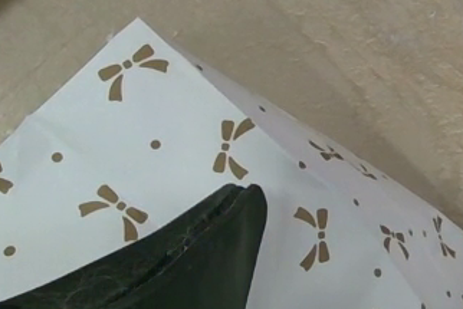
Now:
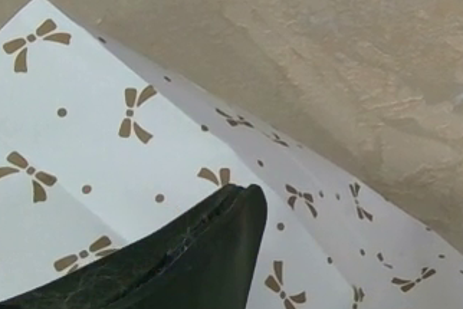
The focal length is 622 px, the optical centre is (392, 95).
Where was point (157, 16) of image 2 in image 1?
[234, 30]
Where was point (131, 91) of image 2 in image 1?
[228, 123]
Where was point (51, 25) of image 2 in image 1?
[148, 50]
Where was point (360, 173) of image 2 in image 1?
[438, 203]
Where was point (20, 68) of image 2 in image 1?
[115, 96]
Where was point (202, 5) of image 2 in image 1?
[280, 19]
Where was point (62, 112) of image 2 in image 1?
[155, 144]
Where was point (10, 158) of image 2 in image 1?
[100, 192]
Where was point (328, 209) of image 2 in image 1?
[417, 248]
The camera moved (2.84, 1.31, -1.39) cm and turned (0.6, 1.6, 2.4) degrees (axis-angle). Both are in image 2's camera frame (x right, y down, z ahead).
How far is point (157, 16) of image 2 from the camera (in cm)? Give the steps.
Match in image 1: (234, 30)
Lens distortion: small
Corrected for the turn = (234, 30) rotated by (-0.6, -1.6, -2.4) degrees = (213, 43)
Parallax in x = 213 - 157 = 56 px
Pixels from centre = 213 - 392 = -179 px
Depth = (focal length * move right - pixels from centre * move ahead) / parallax = (622 * 2.84 - (-179) * (-1.39)) / 56 = (1766.48 - 248.81) / 56 = 1517.67 / 56 = 27.1 cm
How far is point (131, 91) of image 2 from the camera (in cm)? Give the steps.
Match in image 1: (228, 123)
Lens distortion: small
Corrected for the turn = (228, 123) rotated by (-0.6, -1.6, -2.4) degrees = (211, 137)
Parallax in x = 211 - 131 = 80 px
Pixels from centre = 211 - 392 = -181 px
Depth = (focal length * move right - pixels from centre * move ahead) / parallax = (622 * 2.84 - (-181) * (-1.39)) / 80 = (1766.48 - 251.59) / 80 = 1514.89 / 80 = 18.9 cm
